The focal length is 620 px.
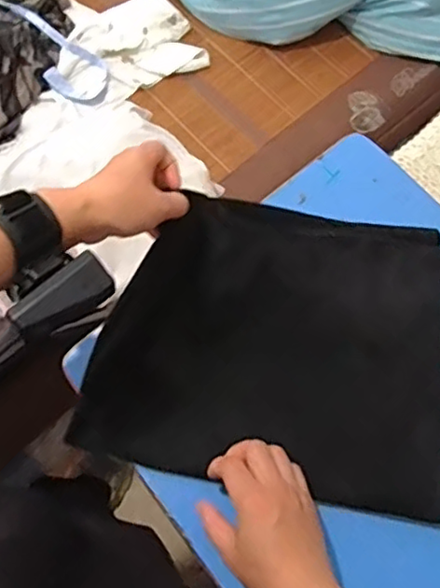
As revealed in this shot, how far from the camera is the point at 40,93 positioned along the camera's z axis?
1.069 meters

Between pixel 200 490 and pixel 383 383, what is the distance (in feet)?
0.611

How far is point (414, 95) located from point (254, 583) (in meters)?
0.915

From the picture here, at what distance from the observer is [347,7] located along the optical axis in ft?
3.488

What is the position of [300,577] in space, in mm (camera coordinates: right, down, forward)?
(52, 186, 444)

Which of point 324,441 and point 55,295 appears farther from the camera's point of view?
point 324,441

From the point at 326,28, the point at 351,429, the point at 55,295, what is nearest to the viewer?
the point at 55,295

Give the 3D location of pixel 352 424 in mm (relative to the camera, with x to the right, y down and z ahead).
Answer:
(113, 109, 561)

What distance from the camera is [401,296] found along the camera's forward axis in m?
0.603

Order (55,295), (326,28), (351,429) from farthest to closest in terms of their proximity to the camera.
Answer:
(326,28), (351,429), (55,295)

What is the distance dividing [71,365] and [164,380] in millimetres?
95

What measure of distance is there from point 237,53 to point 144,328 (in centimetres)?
73.5

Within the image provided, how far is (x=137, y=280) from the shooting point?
0.534 metres

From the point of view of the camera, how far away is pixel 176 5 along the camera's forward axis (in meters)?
1.113

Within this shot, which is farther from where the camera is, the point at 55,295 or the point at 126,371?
the point at 126,371

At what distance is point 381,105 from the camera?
1.088 metres

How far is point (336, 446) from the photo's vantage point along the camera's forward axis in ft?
1.831

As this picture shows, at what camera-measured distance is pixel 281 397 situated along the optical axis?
57.8 cm

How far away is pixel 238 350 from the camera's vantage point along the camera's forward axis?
581mm

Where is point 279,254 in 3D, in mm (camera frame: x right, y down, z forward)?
(53, -38, 572)

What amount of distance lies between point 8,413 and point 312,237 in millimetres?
577

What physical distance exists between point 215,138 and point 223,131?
0.067 ft
